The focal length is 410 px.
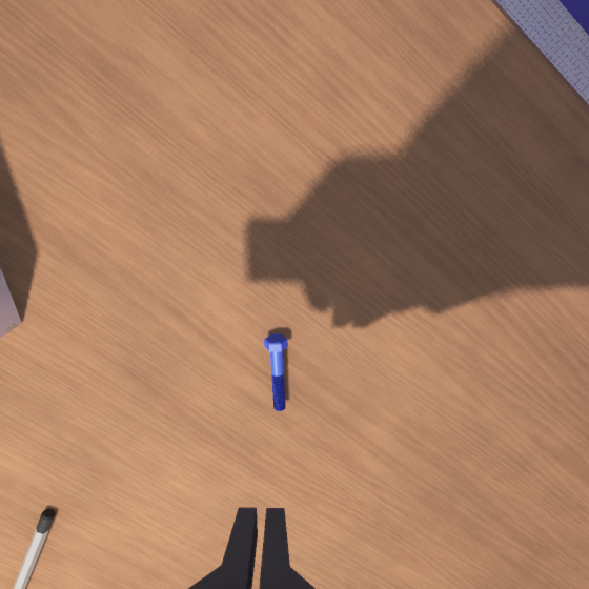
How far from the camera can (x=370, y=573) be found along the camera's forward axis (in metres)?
0.249

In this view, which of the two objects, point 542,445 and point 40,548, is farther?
point 40,548

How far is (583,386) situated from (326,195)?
0.504 feet

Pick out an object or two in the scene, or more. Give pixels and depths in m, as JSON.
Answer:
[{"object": "bolt", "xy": [277, 368], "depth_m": 0.186}, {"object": "pencil", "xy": [35, 548], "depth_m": 0.238}]

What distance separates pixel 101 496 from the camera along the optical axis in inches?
9.06

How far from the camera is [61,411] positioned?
0.208m

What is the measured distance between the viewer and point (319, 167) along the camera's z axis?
16.0 centimetres

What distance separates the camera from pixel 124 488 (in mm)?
227

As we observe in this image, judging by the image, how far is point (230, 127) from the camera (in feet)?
0.510

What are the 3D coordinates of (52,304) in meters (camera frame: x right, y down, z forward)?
(-0.110, 0.005, 0.186)

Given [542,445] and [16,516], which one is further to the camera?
[16,516]

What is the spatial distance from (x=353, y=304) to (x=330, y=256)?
0.98 inches

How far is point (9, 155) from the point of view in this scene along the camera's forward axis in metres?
0.161

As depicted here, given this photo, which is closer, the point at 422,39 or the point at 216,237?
the point at 422,39

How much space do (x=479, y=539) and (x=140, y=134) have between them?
27.3 centimetres

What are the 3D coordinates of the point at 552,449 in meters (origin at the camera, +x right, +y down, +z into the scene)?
(0.133, 0.080, 0.209)

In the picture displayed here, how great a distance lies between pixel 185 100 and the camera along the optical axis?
15.2cm

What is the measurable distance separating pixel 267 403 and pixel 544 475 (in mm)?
152
